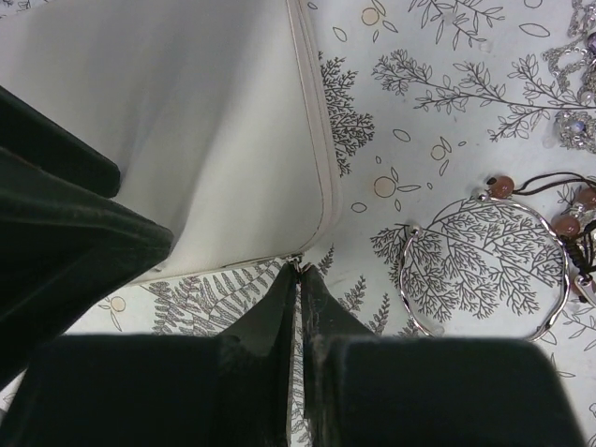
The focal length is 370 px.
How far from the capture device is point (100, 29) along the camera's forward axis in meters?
0.131

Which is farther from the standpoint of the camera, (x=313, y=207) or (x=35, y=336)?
(x=313, y=207)

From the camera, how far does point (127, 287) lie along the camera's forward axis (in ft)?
0.609

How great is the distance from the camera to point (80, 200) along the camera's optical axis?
0.244 feet

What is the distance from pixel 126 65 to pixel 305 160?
0.073 metres

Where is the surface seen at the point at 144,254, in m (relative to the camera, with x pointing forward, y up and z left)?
(0.106, -0.009, 0.044)

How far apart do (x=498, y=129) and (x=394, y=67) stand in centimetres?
4.9

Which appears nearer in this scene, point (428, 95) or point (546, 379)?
point (546, 379)

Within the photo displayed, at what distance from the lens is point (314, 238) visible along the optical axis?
11.8 centimetres

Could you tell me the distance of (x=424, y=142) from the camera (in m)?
0.152

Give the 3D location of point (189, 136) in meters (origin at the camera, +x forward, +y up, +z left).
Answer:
(0.122, 0.029, 0.036)

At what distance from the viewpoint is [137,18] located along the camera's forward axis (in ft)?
0.417

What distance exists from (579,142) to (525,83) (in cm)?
3.1

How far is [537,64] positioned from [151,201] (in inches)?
6.09

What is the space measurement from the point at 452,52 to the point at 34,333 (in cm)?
16.9

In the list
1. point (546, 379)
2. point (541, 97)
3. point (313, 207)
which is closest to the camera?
point (546, 379)

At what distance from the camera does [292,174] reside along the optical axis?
0.380ft

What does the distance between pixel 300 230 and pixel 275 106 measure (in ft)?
0.132

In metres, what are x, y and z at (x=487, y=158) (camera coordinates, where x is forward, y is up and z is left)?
(0.147, 0.026, -0.077)

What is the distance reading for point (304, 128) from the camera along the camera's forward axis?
4.65 inches

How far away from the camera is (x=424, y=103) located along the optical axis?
151mm

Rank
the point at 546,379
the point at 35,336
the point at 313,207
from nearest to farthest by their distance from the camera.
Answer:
the point at 546,379, the point at 35,336, the point at 313,207

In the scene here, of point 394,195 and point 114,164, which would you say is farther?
point 394,195
